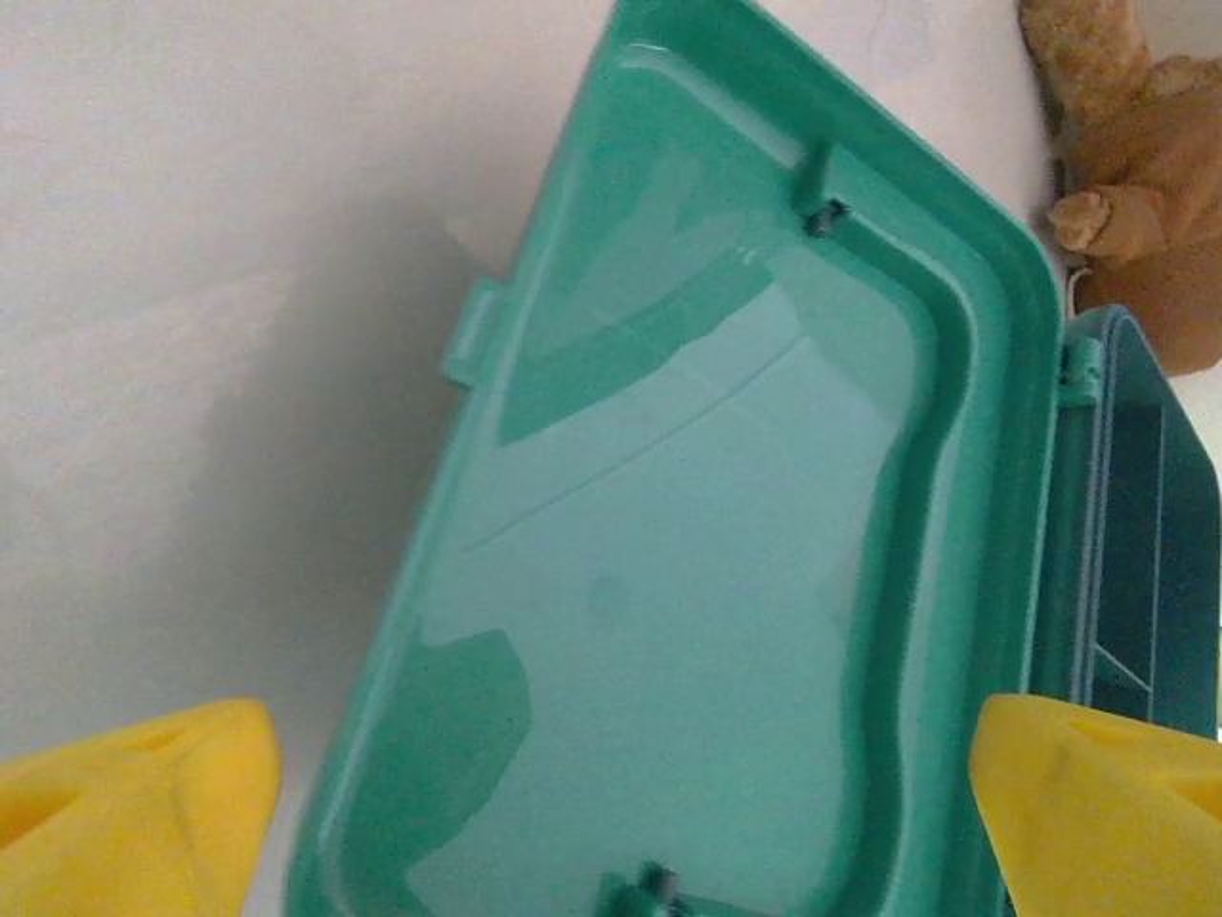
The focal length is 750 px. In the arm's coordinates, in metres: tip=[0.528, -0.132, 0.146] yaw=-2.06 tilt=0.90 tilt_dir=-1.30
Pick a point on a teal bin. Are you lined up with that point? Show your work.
Teal bin: at (715, 600)
Going straight down, the gripper lands at: (425, 683)
Error right in the image ≈ 0.068 m
Error up in the image ≈ 0.011 m
Image right, in the arm's axes = (cos(yaw), sin(yaw)) = (cos(-2.06), sin(-2.06)) = (-0.470, -0.883)
Image up, in the arm's axes = (-sin(yaw), cos(yaw)) = (0.883, -0.470)
Move = error right × image right + error up × image up = 0.068 × (-0.470, -0.883) + 0.011 × (0.883, -0.470) = (-0.022, -0.065) m
Target = tip + move = (0.528, -0.132) + (-0.022, -0.065) = (0.506, -0.197) m
Distance to move = √((-0.022)² + (-0.065)²) = 0.069 m
Lined up (within 0.02 m)? 0.069 ≥ 0.02, so no
